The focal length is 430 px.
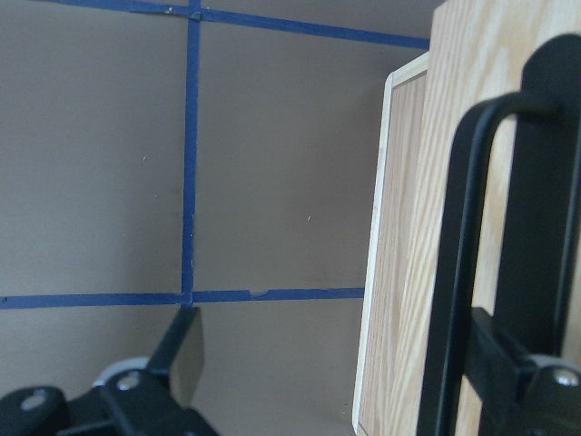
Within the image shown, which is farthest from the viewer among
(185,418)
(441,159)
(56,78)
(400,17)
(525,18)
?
(400,17)

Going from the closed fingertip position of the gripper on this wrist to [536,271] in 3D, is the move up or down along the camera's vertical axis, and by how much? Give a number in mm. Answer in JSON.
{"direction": "up", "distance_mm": 20}

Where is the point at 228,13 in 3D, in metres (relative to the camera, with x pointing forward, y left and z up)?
(0.356, 0.058, 0.171)

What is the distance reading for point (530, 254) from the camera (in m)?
0.146

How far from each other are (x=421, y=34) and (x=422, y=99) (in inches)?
4.30

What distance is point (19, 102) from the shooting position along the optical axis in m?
0.326

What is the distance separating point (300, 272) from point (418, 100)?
17.8 cm

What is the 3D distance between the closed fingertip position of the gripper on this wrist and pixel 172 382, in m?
0.067

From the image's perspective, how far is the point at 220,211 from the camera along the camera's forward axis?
0.368 m

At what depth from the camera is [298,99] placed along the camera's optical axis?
375 millimetres

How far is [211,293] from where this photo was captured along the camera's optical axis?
37.1 centimetres

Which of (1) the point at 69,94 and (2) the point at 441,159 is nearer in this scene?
(2) the point at 441,159

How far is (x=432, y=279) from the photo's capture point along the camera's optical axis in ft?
0.877

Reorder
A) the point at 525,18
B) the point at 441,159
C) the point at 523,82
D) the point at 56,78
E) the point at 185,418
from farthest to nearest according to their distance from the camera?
1. the point at 56,78
2. the point at 441,159
3. the point at 525,18
4. the point at 523,82
5. the point at 185,418

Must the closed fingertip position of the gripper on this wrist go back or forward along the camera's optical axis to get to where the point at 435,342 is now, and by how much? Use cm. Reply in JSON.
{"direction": "back", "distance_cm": 2.0}

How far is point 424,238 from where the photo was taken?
10.92 inches

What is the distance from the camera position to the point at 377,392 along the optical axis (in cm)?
36.2

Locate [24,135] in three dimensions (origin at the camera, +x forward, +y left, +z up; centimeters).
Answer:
(32.9, 21.3, 6.3)

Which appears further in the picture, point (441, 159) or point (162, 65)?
point (162, 65)

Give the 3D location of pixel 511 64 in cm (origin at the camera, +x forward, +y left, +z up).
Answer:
(20.0, -10.1, 7.2)

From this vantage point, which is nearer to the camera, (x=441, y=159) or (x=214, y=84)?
(x=441, y=159)

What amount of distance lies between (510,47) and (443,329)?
0.144 meters

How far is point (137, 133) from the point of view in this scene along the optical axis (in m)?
0.347

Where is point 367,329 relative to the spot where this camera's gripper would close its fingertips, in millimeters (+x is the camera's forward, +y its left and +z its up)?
(235, -53, -66)

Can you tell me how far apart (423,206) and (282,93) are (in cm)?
16.7

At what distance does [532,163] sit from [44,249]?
34.5cm

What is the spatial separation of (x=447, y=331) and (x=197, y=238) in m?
0.268
